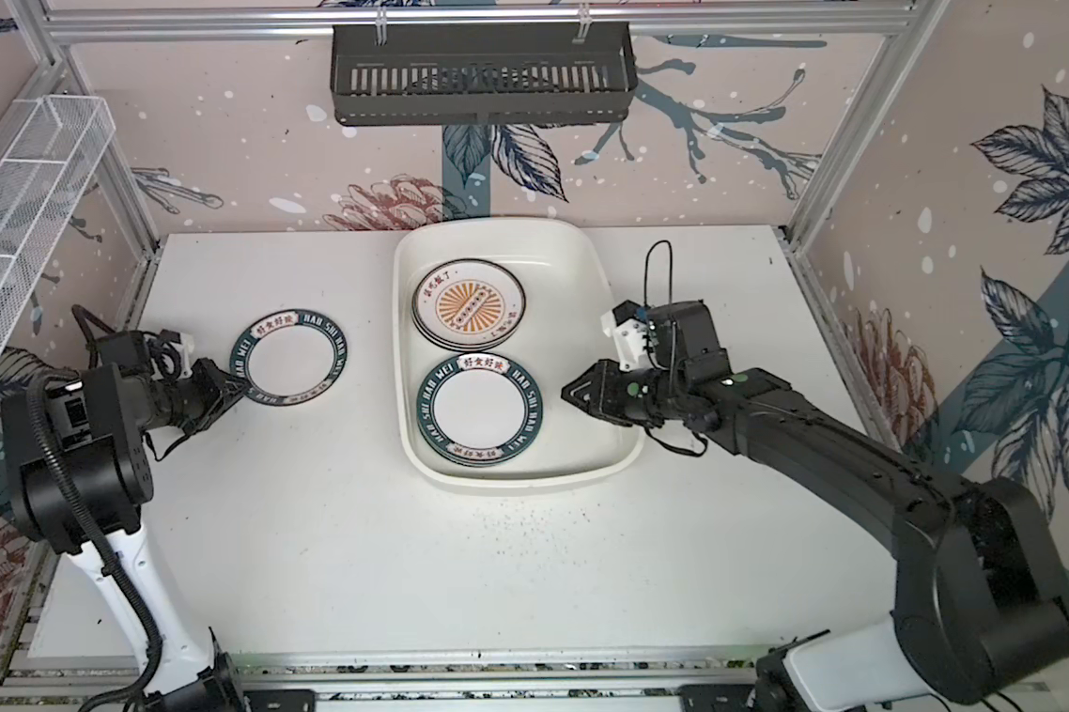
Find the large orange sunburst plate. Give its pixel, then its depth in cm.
(463, 303), 110.6 cm
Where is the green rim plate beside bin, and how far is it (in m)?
(482, 409), 0.983 m
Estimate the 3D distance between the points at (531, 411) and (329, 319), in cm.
35.9
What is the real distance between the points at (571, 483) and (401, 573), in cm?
24.1
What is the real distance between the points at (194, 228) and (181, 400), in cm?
46.9
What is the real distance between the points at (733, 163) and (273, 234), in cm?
81.7
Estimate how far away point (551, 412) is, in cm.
99.8
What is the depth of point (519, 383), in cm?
100.8
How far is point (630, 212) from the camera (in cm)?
124.5
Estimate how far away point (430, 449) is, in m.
0.951
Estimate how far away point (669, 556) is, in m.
0.884
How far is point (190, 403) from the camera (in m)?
0.905
